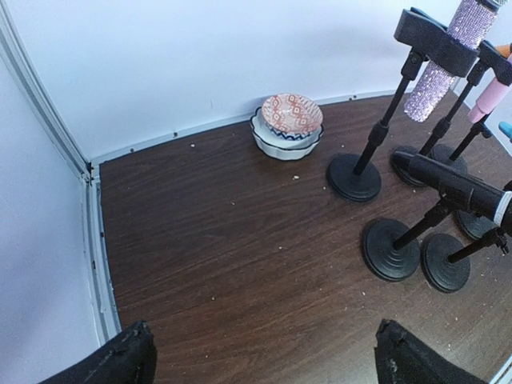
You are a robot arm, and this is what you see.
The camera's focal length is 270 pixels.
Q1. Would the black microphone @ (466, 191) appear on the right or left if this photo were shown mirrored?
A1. left

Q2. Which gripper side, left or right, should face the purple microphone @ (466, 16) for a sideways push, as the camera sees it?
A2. right

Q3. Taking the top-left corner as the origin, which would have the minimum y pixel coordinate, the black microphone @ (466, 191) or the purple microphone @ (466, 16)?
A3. the purple microphone

